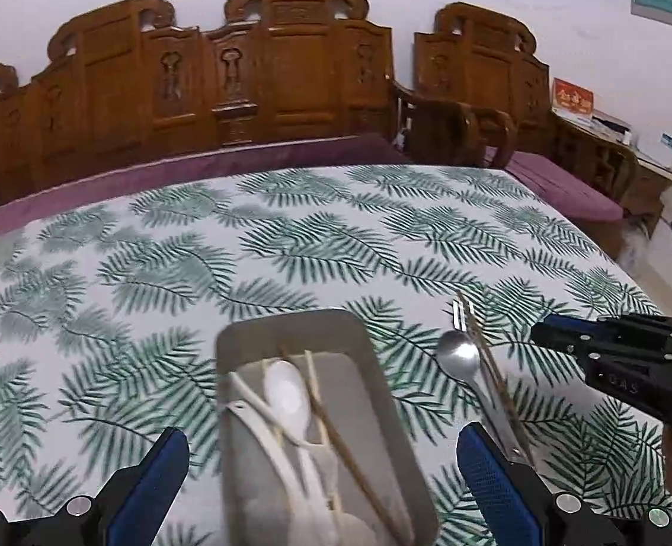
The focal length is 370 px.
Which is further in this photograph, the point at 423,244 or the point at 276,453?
the point at 423,244

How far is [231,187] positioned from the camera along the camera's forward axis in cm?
64.7

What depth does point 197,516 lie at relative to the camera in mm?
202

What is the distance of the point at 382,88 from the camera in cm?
127.1

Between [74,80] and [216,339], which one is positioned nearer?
[216,339]

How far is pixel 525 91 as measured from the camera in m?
1.36

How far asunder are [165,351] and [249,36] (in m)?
1.23

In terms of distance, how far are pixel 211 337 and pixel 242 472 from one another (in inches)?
5.99

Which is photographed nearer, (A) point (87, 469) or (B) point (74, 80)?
(A) point (87, 469)

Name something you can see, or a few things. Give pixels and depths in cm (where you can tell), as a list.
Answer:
- metal spoon [458,351]: 31.7 cm
- fork [458,309]: 39.2 cm
- loose chopstick [491,360]: 32.0 cm
- grey metal tray [230,401]

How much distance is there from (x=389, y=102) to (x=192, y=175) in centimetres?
77.2

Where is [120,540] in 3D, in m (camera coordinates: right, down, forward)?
(-0.051, 0.060, 0.056)

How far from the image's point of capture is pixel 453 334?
1.089 feet

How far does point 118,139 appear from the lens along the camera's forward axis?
1.11 metres

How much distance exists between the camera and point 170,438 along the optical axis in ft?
0.32

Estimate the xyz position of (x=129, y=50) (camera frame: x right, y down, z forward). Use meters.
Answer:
(-0.728, -0.856, 0.996)

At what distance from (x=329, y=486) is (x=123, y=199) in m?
0.66

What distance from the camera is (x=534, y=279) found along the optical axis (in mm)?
456
